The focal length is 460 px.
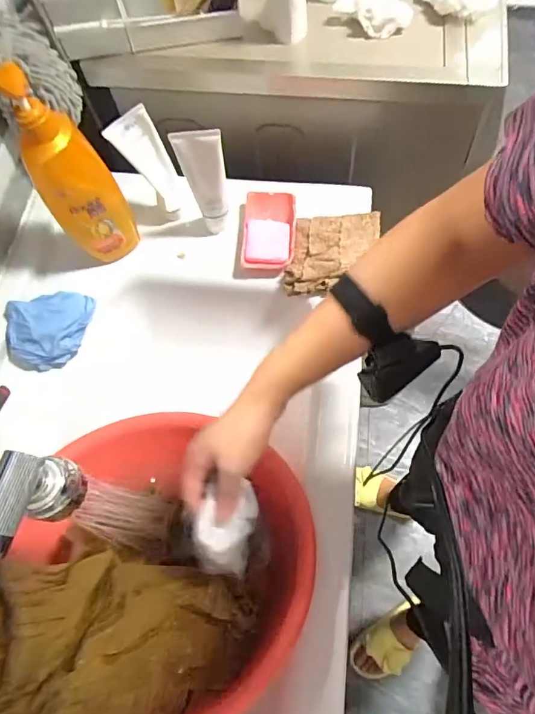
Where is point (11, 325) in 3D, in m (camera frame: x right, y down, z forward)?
(-0.323, -0.038, 0.616)

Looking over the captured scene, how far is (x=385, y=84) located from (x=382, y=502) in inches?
39.38

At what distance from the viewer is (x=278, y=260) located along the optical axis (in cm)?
65.4

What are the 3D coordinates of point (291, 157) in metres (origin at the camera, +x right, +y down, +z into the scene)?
(0.042, -0.325, 0.773)

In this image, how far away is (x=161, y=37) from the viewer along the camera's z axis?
0.653 meters

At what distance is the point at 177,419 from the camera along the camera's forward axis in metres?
0.623

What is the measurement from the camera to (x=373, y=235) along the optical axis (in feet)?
2.136

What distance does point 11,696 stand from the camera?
0.341 m

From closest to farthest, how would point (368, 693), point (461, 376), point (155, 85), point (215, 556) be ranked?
1. point (215, 556)
2. point (155, 85)
3. point (368, 693)
4. point (461, 376)

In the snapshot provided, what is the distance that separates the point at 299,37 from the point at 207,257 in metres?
0.325

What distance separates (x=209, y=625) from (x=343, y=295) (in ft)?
1.167

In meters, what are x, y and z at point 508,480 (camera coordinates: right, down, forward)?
(0.158, 0.081, 0.291)

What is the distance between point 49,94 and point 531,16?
1.894m

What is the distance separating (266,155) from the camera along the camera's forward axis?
777mm

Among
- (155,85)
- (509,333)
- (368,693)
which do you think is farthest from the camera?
(368,693)

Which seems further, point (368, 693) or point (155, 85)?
point (368, 693)

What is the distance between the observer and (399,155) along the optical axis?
0.740m

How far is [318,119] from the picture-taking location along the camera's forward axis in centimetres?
70.1

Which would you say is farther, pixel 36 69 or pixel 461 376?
pixel 461 376

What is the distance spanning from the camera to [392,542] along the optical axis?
1.220 m

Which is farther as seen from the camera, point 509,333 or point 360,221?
point 360,221

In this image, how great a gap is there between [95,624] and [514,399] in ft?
1.271

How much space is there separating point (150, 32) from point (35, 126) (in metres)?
0.257
